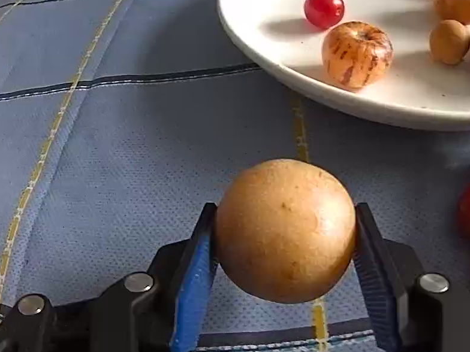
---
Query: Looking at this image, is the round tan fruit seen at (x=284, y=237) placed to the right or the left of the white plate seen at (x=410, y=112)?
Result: left
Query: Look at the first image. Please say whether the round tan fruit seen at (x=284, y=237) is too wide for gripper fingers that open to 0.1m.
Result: no
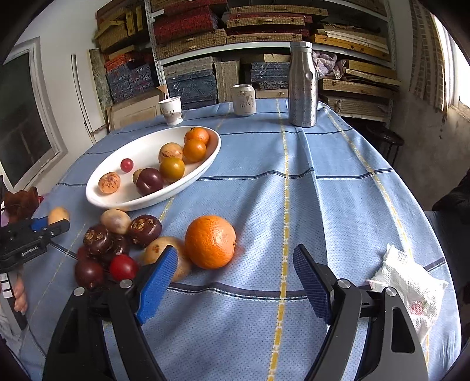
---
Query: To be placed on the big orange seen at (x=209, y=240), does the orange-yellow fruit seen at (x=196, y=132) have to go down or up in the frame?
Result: down
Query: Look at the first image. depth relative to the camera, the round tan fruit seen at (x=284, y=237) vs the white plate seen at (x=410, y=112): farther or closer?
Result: closer
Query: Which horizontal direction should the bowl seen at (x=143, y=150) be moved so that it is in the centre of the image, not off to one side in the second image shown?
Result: right
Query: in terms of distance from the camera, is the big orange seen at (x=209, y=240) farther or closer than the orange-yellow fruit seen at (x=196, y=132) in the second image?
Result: closer
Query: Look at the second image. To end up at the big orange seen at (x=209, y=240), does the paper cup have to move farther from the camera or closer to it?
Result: closer
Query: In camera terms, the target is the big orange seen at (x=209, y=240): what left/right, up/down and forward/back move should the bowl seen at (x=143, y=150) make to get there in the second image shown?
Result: 0.188m to the right, 0.142m down, 0.219m back
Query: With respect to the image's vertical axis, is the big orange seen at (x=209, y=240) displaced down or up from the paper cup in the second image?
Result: down
